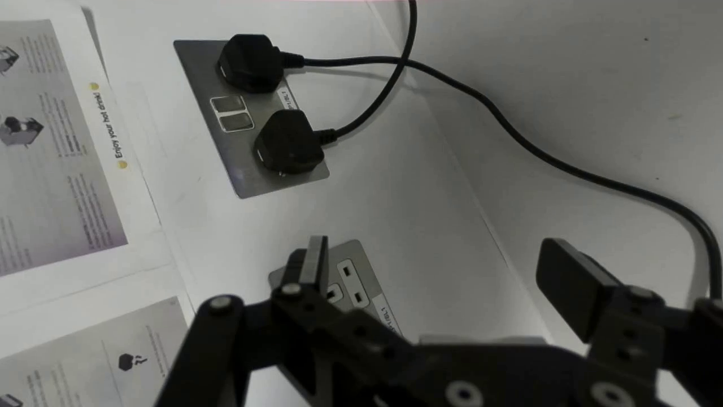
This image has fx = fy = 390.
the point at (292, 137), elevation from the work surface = 19.7 cm
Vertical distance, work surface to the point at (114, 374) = 34.9 cm
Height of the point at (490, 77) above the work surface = 0.0 cm
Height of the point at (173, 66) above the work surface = 25.3 cm
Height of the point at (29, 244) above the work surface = 36.8 cm
